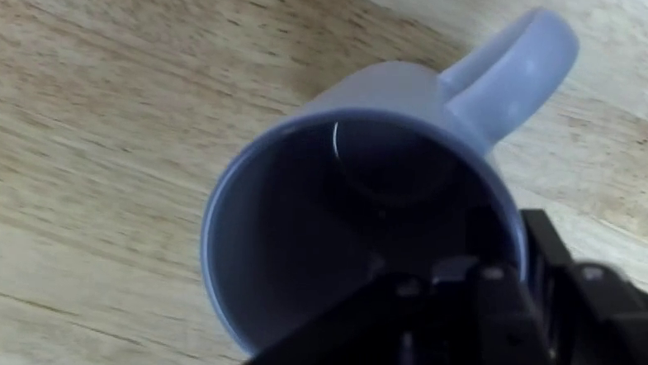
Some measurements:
1. Which one is deeper in the image, the spot at <212, 276> or the spot at <431, 45>?
spot at <431, 45>
2. Please tell me the depth of the spot at <16, 147> as seen from the camera. [inches]
11.7
3. Which one is more distant from the lens: the handle at <518, 76> or the spot at <33, 182>?
spot at <33, 182>
4. Tell me which of the spot at <75, 246> and the spot at <198, 9> is more distant from the lens.
spot at <75, 246>
